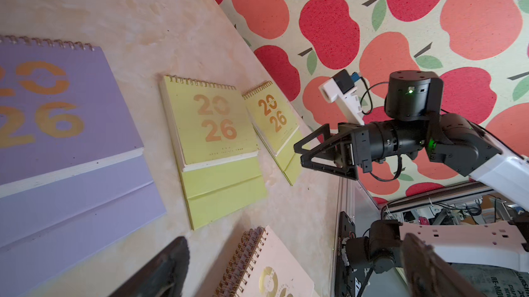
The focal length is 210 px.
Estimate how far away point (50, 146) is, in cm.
19.5
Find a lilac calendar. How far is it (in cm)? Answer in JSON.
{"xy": [65, 128], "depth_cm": 20.8}
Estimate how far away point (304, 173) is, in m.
0.53
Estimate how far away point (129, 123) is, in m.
0.25
